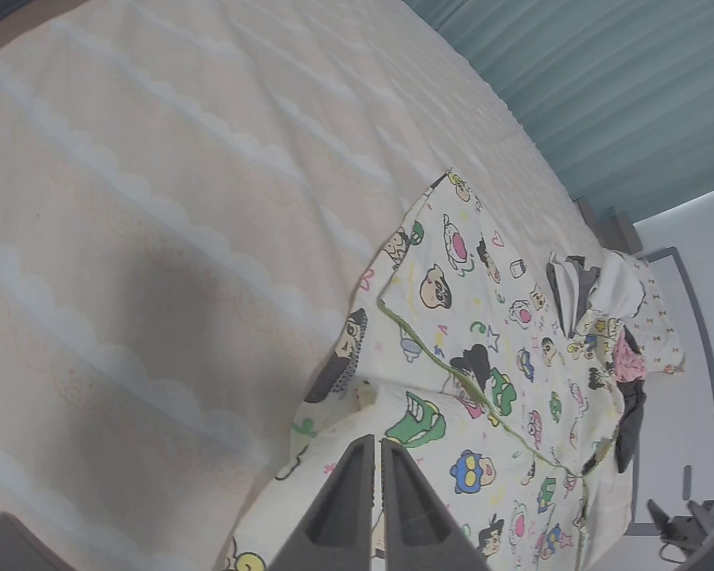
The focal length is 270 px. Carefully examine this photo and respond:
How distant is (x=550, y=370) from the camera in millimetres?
323

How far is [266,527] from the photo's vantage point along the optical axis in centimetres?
9.5

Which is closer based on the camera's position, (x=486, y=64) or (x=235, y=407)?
(x=235, y=407)

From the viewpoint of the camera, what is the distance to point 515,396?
0.236 m

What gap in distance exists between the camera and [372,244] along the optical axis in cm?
20.5

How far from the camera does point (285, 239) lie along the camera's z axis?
0.544 feet

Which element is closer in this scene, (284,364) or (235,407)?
(235,407)

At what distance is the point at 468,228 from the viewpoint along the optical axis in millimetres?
287

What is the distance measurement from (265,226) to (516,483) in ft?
1.066

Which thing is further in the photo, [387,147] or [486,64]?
[486,64]

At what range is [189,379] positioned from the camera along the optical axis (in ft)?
0.374

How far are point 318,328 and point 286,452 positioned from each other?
0.071 metres

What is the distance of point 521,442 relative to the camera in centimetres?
22.4

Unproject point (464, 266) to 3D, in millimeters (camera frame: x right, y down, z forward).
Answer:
(109, -20, 262)

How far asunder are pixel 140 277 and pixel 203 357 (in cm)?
5.2

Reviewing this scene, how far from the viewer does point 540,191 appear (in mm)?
633

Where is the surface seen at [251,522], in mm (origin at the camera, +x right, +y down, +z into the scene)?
(-52, 110, 96)

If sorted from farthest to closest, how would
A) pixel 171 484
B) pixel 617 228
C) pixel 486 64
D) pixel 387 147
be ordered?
pixel 617 228 > pixel 486 64 > pixel 387 147 > pixel 171 484

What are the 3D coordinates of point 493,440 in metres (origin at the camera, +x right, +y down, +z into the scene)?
(0.120, 0.137, 0.199)

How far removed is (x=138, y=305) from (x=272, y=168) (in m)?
0.120

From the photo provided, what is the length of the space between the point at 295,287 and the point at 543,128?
1546 millimetres

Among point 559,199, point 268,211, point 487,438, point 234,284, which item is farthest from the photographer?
point 559,199

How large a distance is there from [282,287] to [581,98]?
1.565 metres
